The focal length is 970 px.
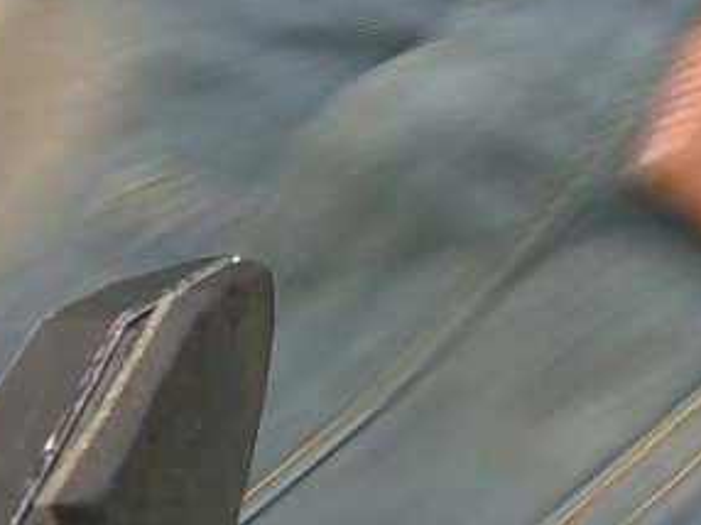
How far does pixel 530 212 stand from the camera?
0.723 ft

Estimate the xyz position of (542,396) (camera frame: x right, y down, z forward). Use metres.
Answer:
(0.041, 0.028, 0.199)

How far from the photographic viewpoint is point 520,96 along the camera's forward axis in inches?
9.21

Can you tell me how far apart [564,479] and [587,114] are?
90mm

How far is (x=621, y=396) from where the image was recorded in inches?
7.66

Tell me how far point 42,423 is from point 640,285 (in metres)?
0.16

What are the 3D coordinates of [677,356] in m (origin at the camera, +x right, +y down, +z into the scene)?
(0.069, 0.020, 0.195)

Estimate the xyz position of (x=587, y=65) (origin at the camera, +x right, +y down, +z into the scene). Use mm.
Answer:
(58, -49, 233)

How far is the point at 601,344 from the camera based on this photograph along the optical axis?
0.660 feet

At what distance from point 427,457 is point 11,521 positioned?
0.472 feet

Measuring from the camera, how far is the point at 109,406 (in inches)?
2.76

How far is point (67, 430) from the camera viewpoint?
6.8 centimetres

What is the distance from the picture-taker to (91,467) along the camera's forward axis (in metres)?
0.07

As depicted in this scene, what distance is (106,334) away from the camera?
0.08 m

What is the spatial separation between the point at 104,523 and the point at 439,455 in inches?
5.53

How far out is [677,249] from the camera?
0.679 feet
